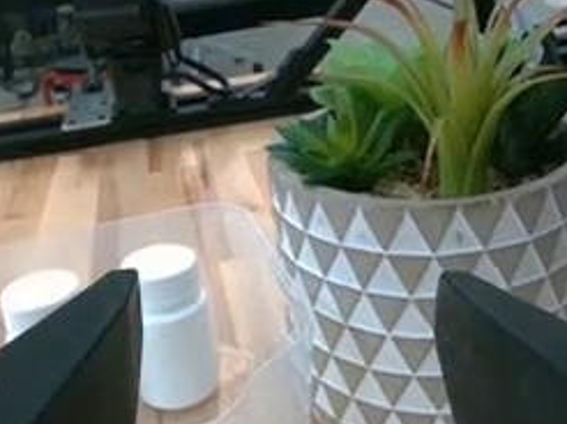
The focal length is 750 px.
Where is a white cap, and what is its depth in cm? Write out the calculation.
Location: (162, 261)
Edges: (155, 244), (171, 312)
Apparent size = √((171 - 155)² + (312 - 244)²) = 70 px
True size ≈ 3.5 cm
Depth = focal length × true size / apparent size = 750 × 3.5 / 70 = 37.5 cm
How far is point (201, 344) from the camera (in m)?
0.37
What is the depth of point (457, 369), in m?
0.10
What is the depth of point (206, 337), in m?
0.37
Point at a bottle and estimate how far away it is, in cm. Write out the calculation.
Location: (183, 362)
Edges: (162, 246), (184, 406)
Apparent size = √((184 - 162)² + (406 - 246)²) = 162 px
True size ≈ 8.2 cm
Depth = focal length × true size / apparent size = 750 × 8.2 / 162 = 38.0 cm
